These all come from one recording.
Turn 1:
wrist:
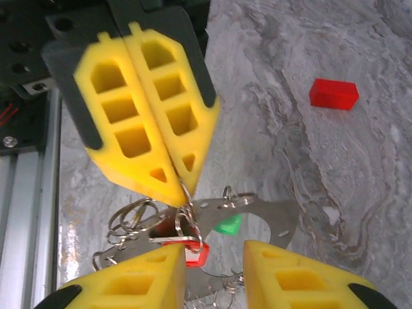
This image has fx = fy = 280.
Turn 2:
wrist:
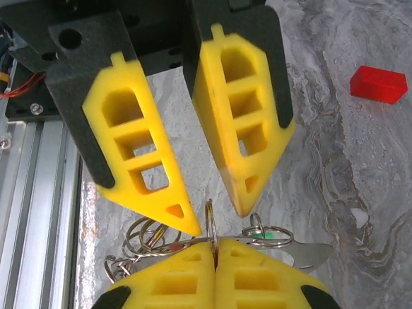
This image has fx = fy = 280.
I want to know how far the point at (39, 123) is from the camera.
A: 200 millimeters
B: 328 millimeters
B
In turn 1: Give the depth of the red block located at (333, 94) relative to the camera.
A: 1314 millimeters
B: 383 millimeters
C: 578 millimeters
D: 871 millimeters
B
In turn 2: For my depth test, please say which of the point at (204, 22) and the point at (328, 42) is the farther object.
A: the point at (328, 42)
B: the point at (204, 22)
A
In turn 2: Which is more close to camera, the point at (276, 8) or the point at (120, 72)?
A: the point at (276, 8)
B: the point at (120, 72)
B
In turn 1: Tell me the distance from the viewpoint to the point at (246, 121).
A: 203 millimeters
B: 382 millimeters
B
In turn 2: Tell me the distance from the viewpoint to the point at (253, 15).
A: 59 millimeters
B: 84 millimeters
B
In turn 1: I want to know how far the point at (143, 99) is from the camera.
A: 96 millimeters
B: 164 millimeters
A
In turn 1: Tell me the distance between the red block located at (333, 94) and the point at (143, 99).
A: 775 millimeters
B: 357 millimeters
B
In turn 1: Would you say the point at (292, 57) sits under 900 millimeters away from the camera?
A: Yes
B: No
A
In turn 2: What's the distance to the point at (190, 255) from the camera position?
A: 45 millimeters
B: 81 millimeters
B
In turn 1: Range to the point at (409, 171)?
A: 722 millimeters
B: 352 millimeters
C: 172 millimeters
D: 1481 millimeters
B
